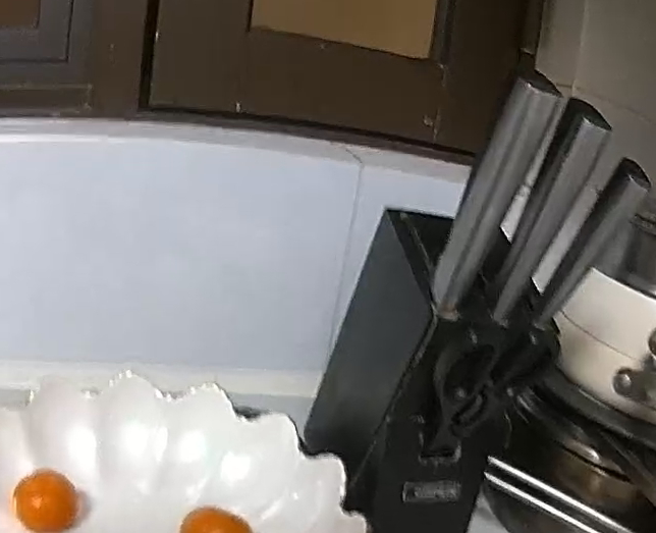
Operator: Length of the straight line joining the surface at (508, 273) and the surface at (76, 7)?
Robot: 462 millimetres
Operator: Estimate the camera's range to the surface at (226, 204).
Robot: 488 millimetres
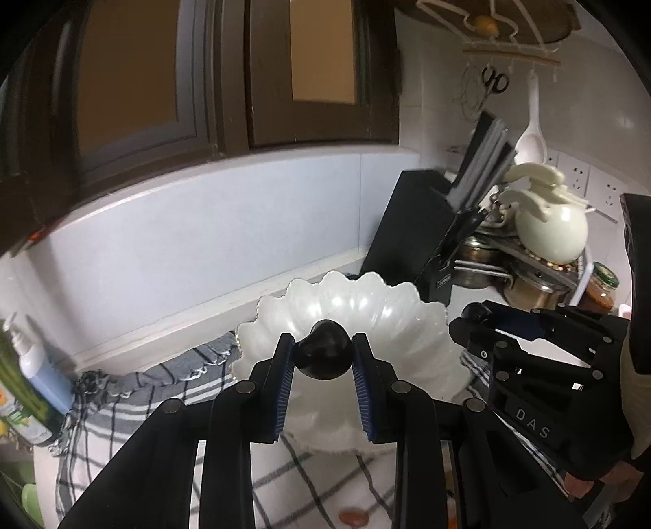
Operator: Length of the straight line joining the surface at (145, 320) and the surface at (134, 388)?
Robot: 109 millimetres
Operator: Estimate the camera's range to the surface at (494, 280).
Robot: 467 millimetres
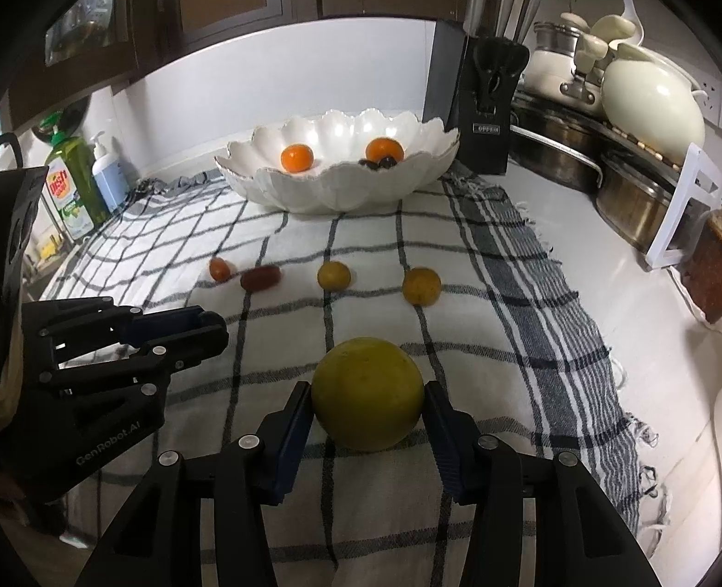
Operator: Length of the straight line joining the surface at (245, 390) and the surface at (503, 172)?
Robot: 408 millimetres
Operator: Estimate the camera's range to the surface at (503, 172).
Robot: 347 millimetres
